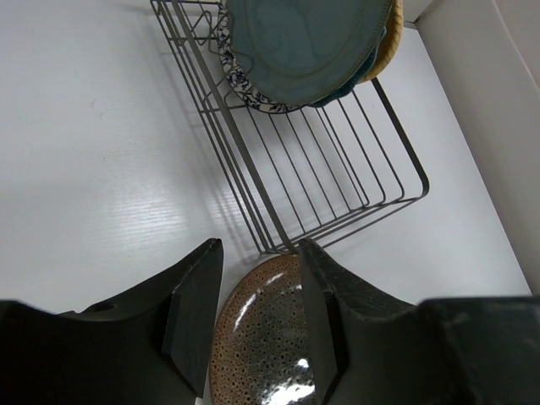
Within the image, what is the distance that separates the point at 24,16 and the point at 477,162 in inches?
34.03

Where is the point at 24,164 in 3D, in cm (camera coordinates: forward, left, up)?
(32.0, 23.8, 3.7)

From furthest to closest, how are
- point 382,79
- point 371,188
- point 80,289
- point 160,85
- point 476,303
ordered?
point 382,79, point 371,188, point 160,85, point 80,289, point 476,303

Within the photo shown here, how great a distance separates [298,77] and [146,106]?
0.185 meters

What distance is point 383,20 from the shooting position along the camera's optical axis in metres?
0.301

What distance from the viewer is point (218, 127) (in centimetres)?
43.5

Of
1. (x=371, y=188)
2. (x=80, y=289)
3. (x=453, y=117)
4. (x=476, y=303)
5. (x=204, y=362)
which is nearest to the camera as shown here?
(x=476, y=303)

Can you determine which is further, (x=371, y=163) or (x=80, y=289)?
(x=371, y=163)

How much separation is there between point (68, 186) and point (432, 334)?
1.218 feet

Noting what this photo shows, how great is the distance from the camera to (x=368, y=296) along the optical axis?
0.262 feet

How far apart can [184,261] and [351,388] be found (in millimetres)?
68

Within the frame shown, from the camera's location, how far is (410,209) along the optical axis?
22.62 inches

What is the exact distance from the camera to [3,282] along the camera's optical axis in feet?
0.930

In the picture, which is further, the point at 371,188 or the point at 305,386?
the point at 371,188

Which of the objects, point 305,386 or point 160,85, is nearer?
point 305,386

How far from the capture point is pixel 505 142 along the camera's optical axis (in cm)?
72.0

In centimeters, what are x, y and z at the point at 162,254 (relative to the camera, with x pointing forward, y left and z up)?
(35.5, 11.5, -5.5)

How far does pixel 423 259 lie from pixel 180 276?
540mm

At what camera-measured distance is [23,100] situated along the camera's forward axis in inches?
13.32

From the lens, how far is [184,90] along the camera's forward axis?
43.3 centimetres

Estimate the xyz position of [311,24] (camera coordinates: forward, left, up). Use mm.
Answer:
(349, -44, 187)

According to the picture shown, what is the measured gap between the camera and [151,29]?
1.447ft

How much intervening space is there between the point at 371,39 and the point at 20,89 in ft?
1.169
